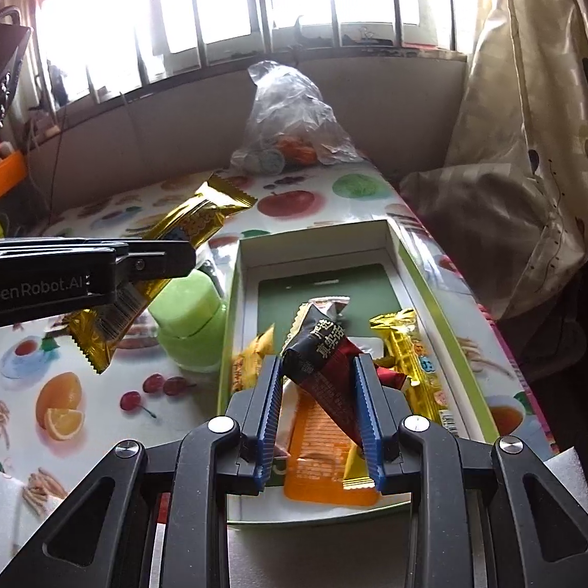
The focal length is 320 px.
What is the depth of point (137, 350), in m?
0.25
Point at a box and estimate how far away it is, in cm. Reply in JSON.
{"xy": [351, 246], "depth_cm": 31.3}
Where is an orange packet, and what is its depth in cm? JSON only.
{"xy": [319, 445], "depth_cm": 16.9}
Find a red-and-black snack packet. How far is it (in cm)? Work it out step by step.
Position in the image: (316, 355)
Edges: (311, 395), (357, 348)
Span in pixels = sqrt((357 - 311)^2 + (395 - 348)^2) = 66 px
Real span ≈ 2.5 cm
Depth = focal length * real span / span in pixels = 320 * 2.5 / 66 = 12.1 cm
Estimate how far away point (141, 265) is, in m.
0.12
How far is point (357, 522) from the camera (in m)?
0.13
